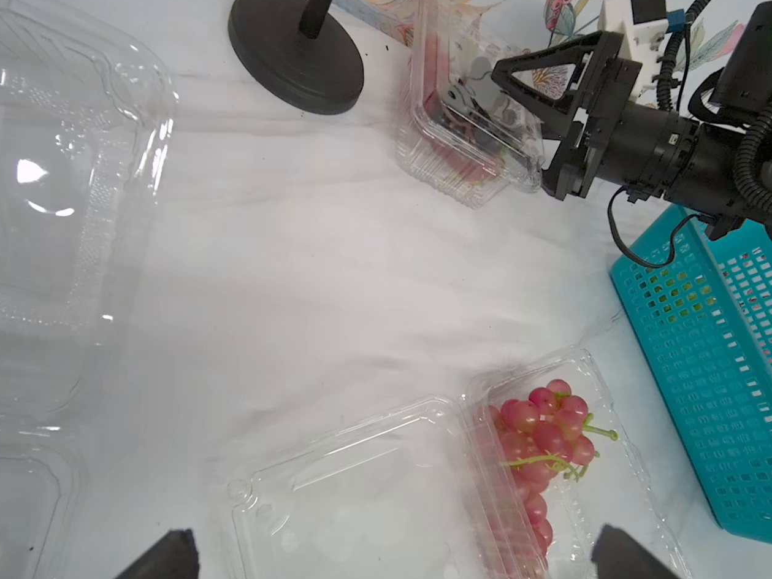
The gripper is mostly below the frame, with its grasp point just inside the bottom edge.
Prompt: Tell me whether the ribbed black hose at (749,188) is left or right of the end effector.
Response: Right.

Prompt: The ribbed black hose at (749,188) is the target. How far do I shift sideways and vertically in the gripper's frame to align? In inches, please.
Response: Right: 8.7 inches, up: 1.6 inches.

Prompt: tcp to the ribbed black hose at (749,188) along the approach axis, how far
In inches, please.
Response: About 8.1 inches.

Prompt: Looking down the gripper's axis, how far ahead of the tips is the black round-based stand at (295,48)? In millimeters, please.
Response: About 308 millimeters.

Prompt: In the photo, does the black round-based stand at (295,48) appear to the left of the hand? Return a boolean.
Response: True

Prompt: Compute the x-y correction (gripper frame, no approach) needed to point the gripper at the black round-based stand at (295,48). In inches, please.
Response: Left: 3.1 inches, up: 4.7 inches.

